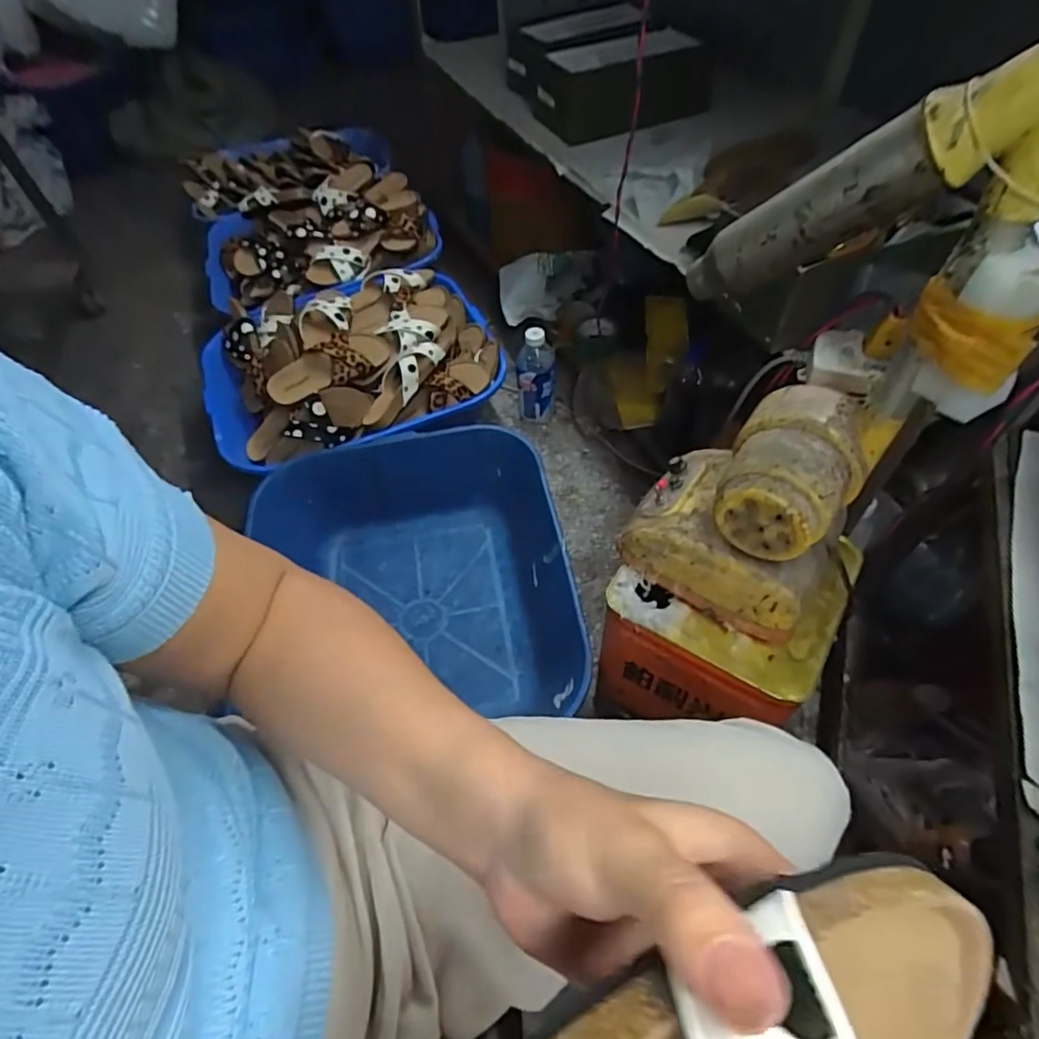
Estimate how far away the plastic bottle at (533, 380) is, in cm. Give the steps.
Endpoints: (535, 326), (535, 422)
Actual size ≈ 20.8 cm
Size in the image = 422 - 326 = 96 px
Focal length ≈ 580 px
Depth = focal length × actual size / size in the image = 580 × 20.8 / 96 = 125.7 cm
